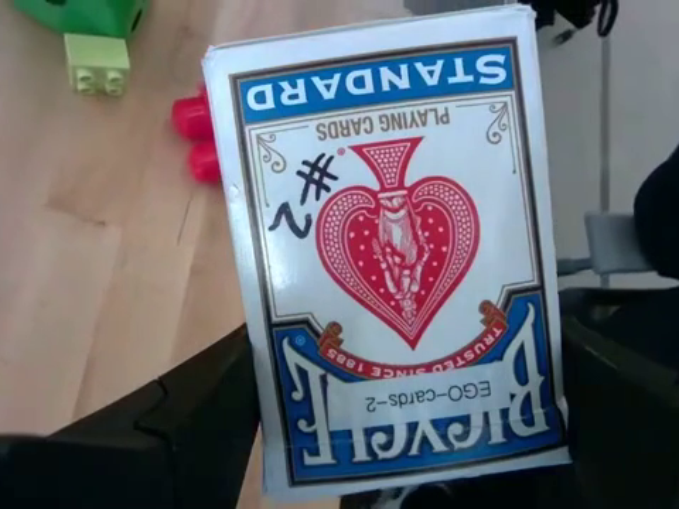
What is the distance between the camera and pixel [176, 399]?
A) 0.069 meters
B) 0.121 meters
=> A
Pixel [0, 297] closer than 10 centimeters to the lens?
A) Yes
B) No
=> B
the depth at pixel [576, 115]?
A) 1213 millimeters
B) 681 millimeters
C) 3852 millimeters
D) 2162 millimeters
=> D
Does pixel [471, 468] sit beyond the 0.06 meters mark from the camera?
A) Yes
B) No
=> A
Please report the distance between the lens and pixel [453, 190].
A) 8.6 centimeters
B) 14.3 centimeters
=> A
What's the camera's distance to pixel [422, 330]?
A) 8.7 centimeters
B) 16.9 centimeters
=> A
